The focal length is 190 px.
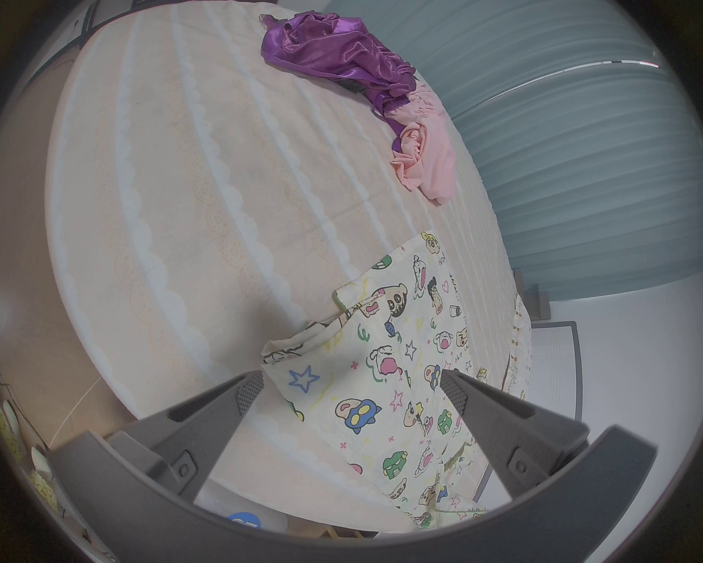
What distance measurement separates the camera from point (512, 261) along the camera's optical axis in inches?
50.18

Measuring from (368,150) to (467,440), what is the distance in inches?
26.24

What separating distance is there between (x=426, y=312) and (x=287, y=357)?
0.716 ft

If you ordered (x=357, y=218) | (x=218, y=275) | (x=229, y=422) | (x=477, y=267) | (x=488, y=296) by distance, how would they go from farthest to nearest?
(x=488, y=296) → (x=477, y=267) → (x=357, y=218) → (x=218, y=275) → (x=229, y=422)

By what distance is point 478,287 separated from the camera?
47.3cm

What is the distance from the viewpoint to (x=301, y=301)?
16.3 centimetres

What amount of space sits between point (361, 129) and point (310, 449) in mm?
423

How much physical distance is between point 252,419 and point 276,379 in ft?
0.137

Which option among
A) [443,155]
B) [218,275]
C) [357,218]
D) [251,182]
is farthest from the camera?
[443,155]

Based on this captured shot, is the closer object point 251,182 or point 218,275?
point 218,275

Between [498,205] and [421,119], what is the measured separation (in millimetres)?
1299

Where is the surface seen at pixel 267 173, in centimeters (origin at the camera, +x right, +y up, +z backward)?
(-7.9, 10.3, -15.8)

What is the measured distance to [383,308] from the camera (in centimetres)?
19.3

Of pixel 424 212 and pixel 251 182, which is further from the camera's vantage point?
pixel 424 212

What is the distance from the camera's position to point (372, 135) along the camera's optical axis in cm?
27.2

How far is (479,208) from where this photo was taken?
26.42 inches

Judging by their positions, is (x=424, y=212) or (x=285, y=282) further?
(x=424, y=212)

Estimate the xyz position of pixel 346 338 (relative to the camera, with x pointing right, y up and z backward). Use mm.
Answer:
(-3, -48, -155)

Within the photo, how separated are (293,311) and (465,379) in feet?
0.437

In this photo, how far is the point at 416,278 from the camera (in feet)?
0.793

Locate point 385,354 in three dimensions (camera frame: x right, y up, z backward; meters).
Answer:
(0.037, -0.077, -0.192)

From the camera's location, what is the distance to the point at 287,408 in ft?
0.449

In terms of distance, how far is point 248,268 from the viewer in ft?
0.454
